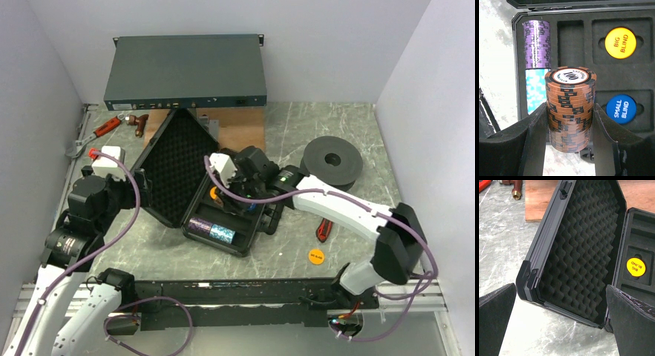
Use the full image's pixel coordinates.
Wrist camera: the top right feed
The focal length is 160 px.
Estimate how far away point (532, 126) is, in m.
0.092
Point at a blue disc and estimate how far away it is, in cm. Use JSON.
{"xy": [621, 108], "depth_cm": 25.9}
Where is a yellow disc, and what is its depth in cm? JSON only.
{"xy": [620, 43], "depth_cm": 25.2}
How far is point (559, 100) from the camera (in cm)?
11.4
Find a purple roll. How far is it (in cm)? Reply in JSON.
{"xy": [536, 44], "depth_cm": 22.6}
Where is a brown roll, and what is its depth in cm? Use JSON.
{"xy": [569, 106], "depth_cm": 11.5}
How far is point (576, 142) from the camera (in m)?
0.133
